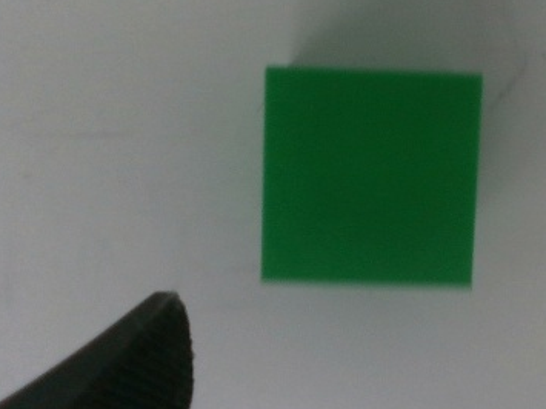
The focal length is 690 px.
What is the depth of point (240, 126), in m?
0.202
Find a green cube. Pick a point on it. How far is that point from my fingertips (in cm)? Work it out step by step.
Where the fingertips would meet: pixel (397, 348), depth ≈ 11.9 cm
Green cube: pixel (369, 174), depth ≈ 15.5 cm
Ahead = object depth − fingertip depth = 15.5 − 11.9 = 3.6 cm
Right of the fingertips ≈ -0.4 cm
Down from the fingertips ≈ -2.9 cm
Total distance = √(ahead² + right² + down²) = √(3.6² + (-0.4)² + (-2.9)²) = 4.6 cm
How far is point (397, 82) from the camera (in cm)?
15.3
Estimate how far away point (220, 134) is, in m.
0.202
